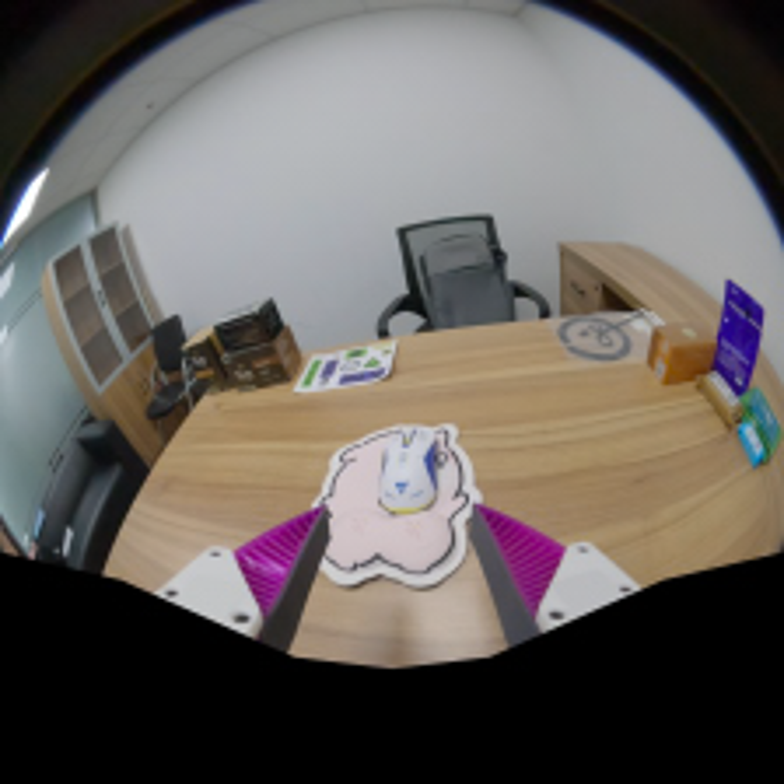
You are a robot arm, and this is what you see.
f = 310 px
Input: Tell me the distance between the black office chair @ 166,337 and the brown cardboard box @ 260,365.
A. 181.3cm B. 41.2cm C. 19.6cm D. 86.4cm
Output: A.
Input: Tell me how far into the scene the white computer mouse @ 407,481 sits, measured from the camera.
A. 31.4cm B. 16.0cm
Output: A.
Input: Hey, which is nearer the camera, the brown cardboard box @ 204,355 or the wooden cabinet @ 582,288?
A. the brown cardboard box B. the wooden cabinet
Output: A.
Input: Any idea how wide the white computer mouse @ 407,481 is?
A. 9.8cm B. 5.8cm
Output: B.
